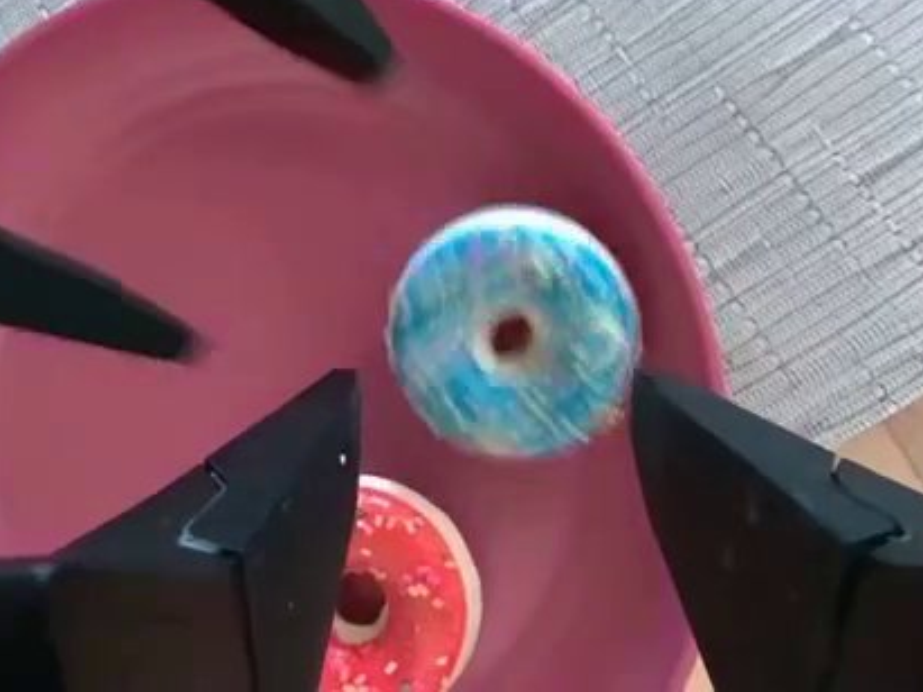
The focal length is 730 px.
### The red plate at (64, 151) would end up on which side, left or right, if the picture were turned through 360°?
left

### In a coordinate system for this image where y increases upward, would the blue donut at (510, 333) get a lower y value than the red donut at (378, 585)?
no

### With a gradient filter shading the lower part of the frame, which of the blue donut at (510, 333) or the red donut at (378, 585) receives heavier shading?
the red donut

